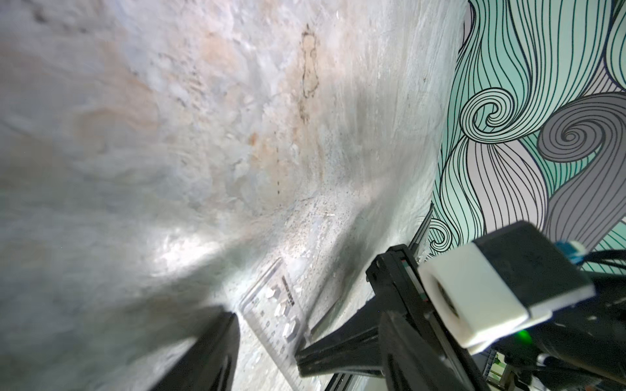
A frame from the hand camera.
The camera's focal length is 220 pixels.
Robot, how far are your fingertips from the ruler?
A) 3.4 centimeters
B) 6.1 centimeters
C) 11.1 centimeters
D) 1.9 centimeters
A
